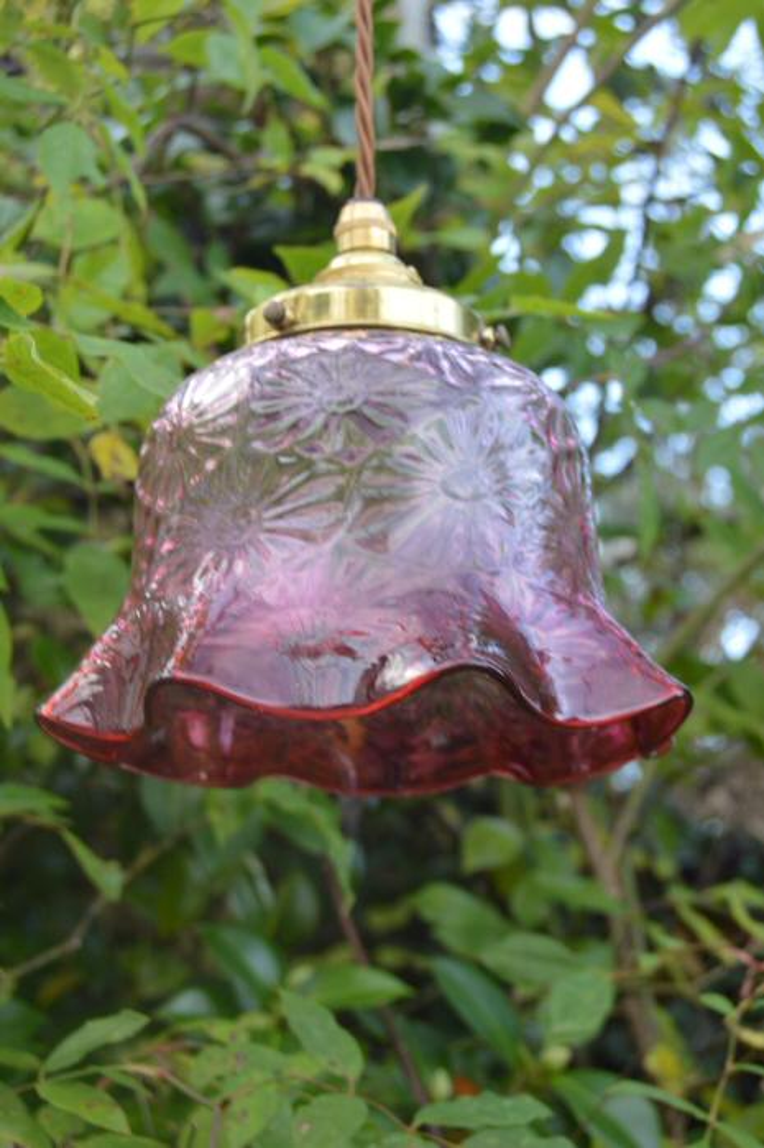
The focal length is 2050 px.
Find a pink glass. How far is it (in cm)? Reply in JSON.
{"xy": [365, 583], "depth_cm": 50.9}
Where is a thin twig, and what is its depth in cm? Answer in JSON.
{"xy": [385, 1012], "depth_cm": 82.2}
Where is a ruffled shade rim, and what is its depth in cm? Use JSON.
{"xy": [382, 736], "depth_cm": 67.5}
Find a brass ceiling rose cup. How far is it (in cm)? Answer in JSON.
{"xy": [367, 291], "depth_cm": 55.8}
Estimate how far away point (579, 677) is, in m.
0.513
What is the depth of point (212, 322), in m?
0.723
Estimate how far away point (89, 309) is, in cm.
67.1
